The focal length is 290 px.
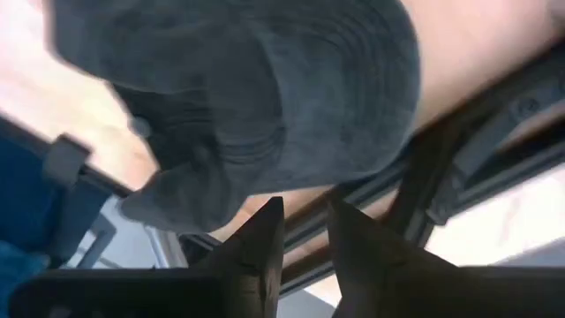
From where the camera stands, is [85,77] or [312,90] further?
[85,77]

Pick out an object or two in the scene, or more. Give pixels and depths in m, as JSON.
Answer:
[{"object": "hat", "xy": [266, 98], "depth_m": 0.160}]

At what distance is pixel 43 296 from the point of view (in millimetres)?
35

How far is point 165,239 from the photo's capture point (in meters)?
0.252

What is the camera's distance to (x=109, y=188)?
0.878 ft

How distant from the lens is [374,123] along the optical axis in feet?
0.549

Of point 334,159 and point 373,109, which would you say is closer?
point 373,109

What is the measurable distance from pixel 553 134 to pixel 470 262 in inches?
6.69

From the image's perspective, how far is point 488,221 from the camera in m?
0.254

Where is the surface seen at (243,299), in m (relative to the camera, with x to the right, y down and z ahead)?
(-0.005, 0.019, 0.038)

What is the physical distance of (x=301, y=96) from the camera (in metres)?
0.157

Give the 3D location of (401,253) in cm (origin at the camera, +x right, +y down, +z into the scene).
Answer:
(2.7, 2.1, 6.5)

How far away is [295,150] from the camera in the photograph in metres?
0.179

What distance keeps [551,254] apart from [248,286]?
36.6cm

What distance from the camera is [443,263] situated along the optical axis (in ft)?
0.199

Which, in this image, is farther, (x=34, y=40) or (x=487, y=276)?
(x=34, y=40)

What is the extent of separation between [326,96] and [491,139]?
109 mm

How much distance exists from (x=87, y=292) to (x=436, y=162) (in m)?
0.189
